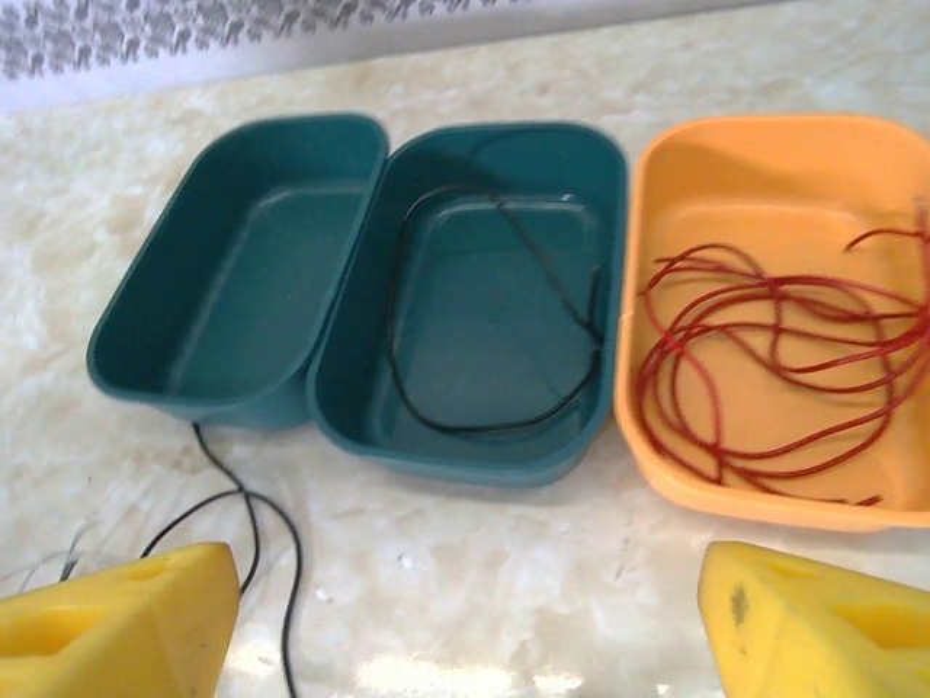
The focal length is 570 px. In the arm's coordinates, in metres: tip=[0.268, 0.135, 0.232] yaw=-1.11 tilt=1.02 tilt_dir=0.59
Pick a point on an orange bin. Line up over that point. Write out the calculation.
Orange bin: at (756, 189)
Going straight down, the gripper lands at: (561, 662)
Gap right in the image ≈ 0.158 m
Gap up in the image ≈ 0.275 m
Image right, in the arm's axes = (cos(yaw), sin(yaw)) = (cos(-1.11), sin(-1.11)) = (0.445, -0.896)
Image up, in the arm's axes = (-sin(yaw), cos(yaw)) = (0.896, 0.445)
Move = gap right × image right + gap up × image up = 0.158 × (0.445, -0.896) + 0.275 × (0.896, 0.445) = (0.317, -0.019) m
Target = tip + move = (0.268, 0.135) + (0.317, -0.019) = (0.585, 0.116) m
Distance to move = √(0.317² + (-0.019)²) = 0.318 m
Lined up already (within 0.02 m)? 0.318 ≥ 0.02, so no
